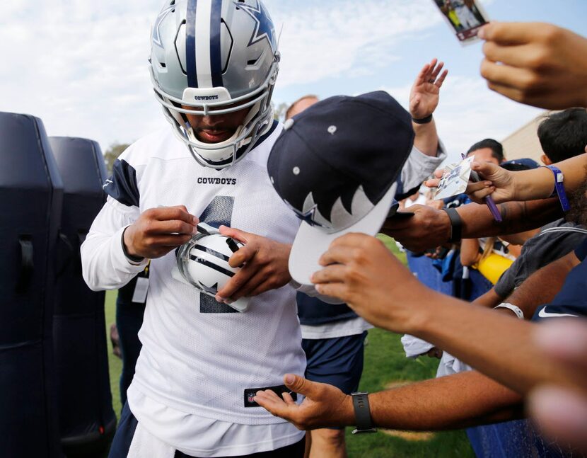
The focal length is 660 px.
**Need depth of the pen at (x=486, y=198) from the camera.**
around 112.9cm

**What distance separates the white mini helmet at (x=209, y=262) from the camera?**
around 95.8cm

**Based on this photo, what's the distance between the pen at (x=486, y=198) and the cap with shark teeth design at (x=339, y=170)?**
around 45.9cm

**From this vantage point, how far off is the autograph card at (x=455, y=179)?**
around 103.6cm

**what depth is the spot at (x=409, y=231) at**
around 108.8cm

